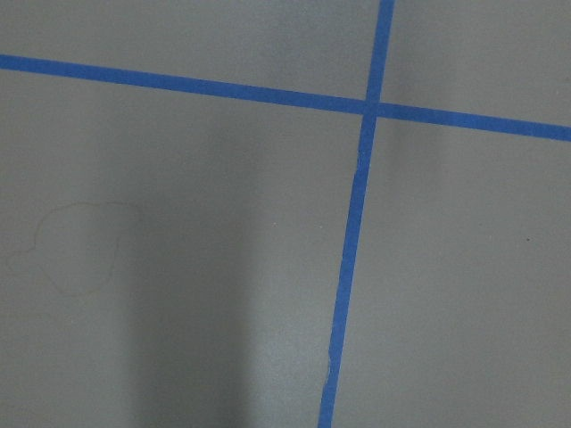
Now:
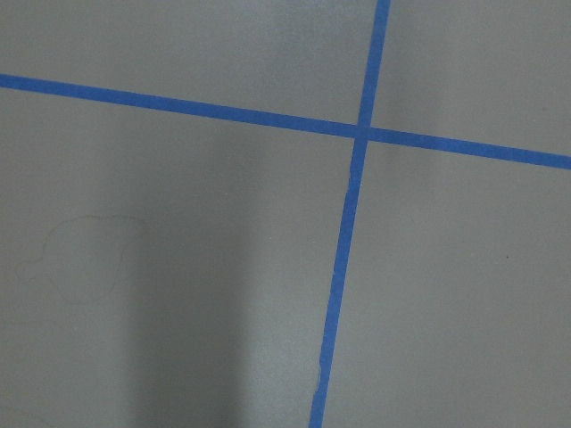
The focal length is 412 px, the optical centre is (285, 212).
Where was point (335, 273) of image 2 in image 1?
[343, 259]
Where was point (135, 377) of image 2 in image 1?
[135, 371]
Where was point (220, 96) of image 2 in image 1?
[218, 72]
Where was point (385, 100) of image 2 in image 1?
[396, 72]
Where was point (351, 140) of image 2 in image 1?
[360, 117]
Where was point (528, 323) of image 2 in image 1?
[549, 309]
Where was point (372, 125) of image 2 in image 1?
[381, 100]
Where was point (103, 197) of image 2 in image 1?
[96, 183]
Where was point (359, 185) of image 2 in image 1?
[369, 166]
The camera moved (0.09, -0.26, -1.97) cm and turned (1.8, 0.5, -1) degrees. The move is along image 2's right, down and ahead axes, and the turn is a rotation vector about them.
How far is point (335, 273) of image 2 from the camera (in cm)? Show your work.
In image 1: (343, 259)
Lens distortion: small
Corrected for the turn = (343, 259) rotated by (-1.8, -0.5, 1) degrees = (339, 273)
Disparity in x = 339 - 335 = 4 px, too small to triangulate
Estimated depth ≈ 32.1 cm
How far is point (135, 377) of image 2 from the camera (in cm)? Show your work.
In image 1: (135, 371)
Lens distortion: small
Corrected for the turn = (135, 371) rotated by (-1.8, -0.5, 1) degrees = (126, 384)
Disparity in x = 126 - 135 = -9 px, too small to triangulate
Estimated depth ≈ 32.7 cm
